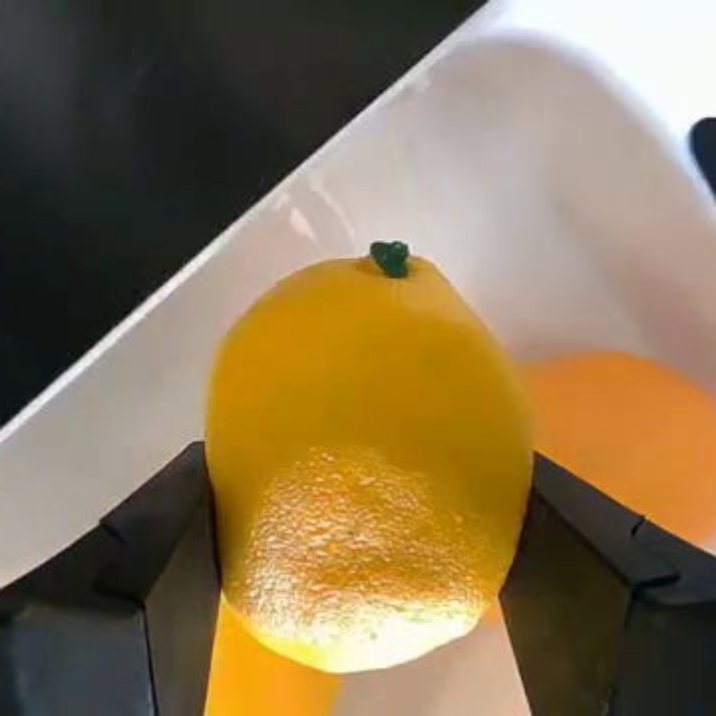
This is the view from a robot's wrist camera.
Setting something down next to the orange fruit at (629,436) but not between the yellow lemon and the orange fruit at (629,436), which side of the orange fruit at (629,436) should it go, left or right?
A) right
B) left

A

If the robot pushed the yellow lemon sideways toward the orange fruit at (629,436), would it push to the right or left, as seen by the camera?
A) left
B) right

B

